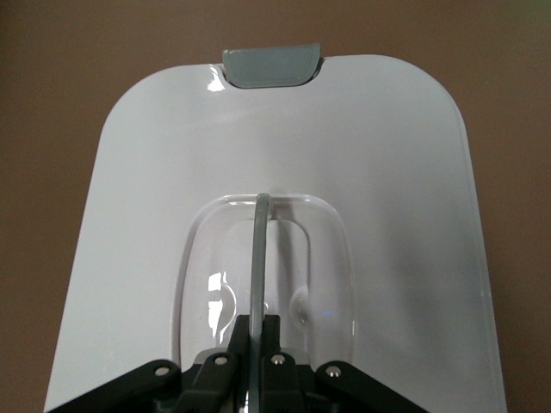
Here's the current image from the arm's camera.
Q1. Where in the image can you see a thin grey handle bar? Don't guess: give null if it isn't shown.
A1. (259, 259)

